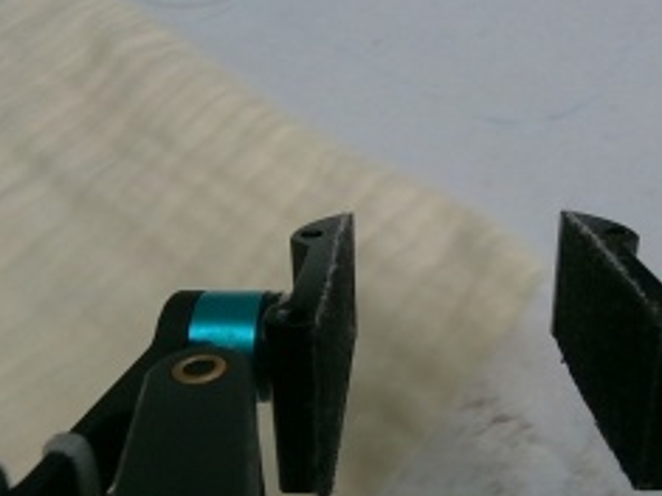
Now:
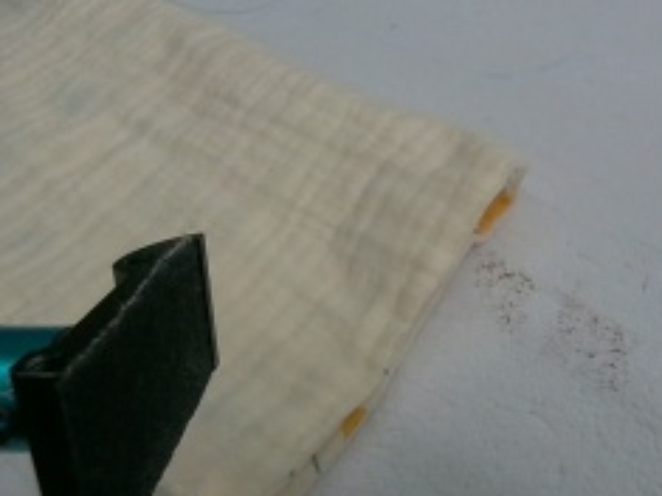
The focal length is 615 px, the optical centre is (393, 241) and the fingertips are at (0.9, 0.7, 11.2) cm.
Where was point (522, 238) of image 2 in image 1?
[523, 363]
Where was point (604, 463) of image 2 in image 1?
out of view
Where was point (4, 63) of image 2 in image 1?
out of view
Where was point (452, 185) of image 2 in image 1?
[453, 299]
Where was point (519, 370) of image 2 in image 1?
out of view
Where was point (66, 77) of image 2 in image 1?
out of view
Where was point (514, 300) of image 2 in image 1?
[507, 458]
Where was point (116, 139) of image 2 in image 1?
[4, 179]
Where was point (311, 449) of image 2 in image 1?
out of view
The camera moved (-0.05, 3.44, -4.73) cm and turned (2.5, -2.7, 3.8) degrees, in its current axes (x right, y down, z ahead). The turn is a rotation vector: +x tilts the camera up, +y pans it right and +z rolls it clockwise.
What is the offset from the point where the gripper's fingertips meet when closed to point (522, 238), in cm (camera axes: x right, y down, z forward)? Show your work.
Match in image 1: (523, 363)
Lens distortion: small
Corrected for the turn = (523, 363) rotated by (-2.5, 2.7, -3.8) degrees = (564, 383)
Disparity in y = 383 - 238 = 145 px
Pixels from centre = 383 - 241 = 142 px
Depth = (focal length × move down - pixels from centre × move ahead) / disparity = (615 × 3.44 - 142 × (-4.73)) / 145 = (2115.6 - (-671.66)) / 145 = 2787.26 / 145 = 19.2 cm
Right of the camera = (x - centre x) × depth / focal length = (522 - 393) × 19.2 / 615 = 4.0 cm
Down from the camera = (y - centre y) × depth / focal length = (238 - 241) × 19.2 / 615 = -0.1 cm
From the fingertips = (right, down, depth) - fingertips = (4.0, -0.1, 19.2) - (0.9, 0.7, 11.2) = (3.1, -0.8, 8.0) cm
Between the fingers? no
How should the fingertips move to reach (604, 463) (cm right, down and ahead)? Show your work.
Match in image 1: out of view, so can't triangulate
Depth ≈ 14.6 cm
Right of the camera = (x - centre x) × depth / focal length = (604 - 393) × 14.6 / 615 = 5.0 cm
Down from the camera = (y - centre y) × depth / focal length = (463 - 241) × 14.6 / 615 = 5.3 cm
From the fingertips = (right, down, depth) - fingertips = (5.0, 5.3, 14.6) - (0.9, 0.7, 11.2) = (4.1, 4.6, 3.4) cm
Between the fingers? no
